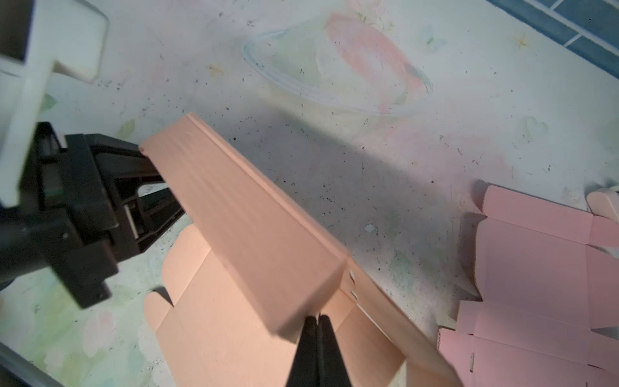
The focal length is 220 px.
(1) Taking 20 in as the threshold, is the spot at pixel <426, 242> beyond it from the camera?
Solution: No
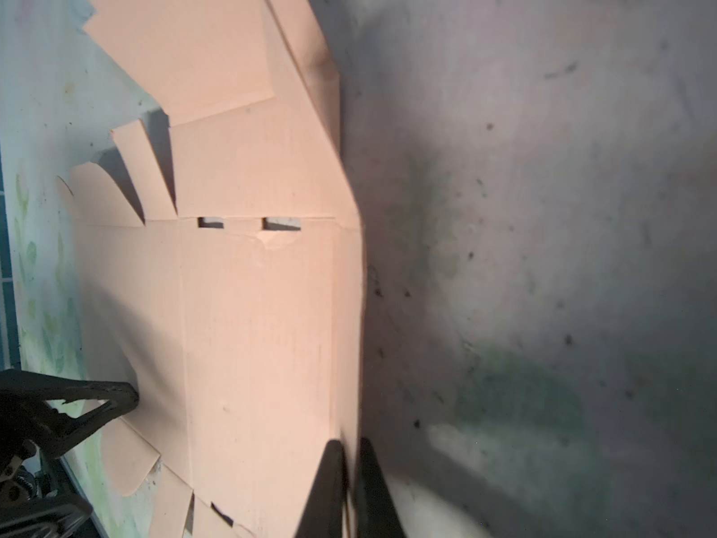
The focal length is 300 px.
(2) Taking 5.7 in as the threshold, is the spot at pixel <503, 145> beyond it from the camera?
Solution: No
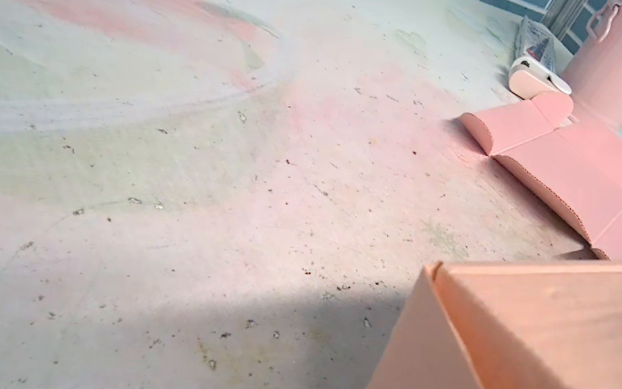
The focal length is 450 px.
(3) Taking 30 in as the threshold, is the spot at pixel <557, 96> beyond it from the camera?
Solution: No
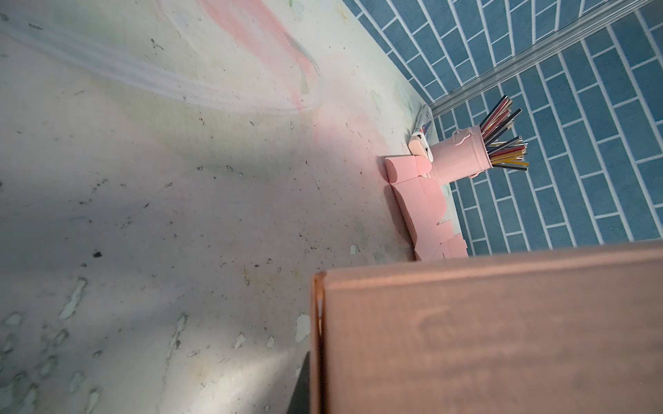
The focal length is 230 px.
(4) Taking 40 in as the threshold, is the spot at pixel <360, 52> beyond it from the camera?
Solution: No
